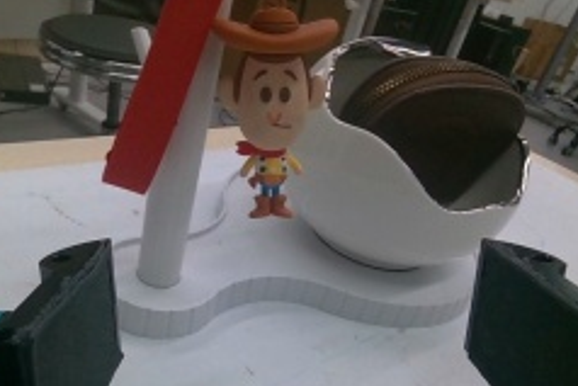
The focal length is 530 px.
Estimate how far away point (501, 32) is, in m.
3.473
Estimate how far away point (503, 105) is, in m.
0.279
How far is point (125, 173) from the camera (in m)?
0.190
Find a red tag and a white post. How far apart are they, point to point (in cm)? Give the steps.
Red tag: pixel (188, 13), depth ≈ 16.4 cm
White post: pixel (173, 185), depth ≈ 21.6 cm
Gap in the image plane ≈ 4.7 cm
Depth gap = 21.6 - 16.4 = 5.2 cm
Total distance = √(gap in the image plane² + depth gap²) = √(4.7² + 5.2²) = 7.0 cm
